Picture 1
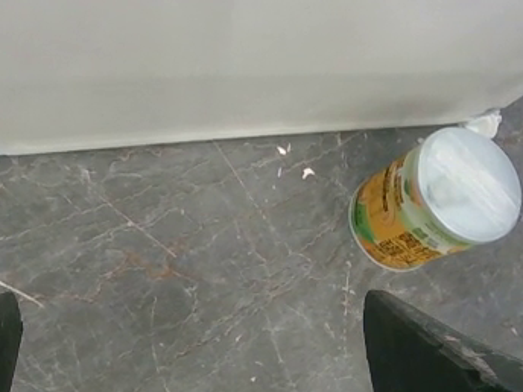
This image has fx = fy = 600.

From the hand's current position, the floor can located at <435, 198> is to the right.
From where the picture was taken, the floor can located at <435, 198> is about 355 millimeters away.
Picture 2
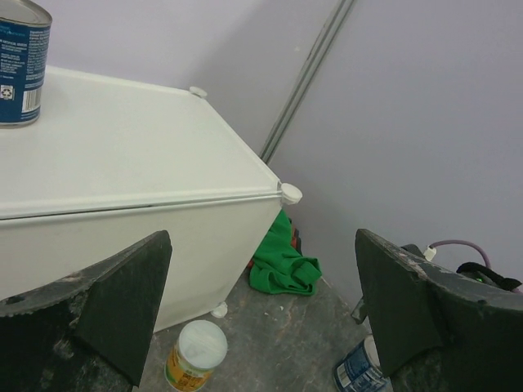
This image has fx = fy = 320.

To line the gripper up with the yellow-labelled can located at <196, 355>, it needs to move 98 millimeters left.
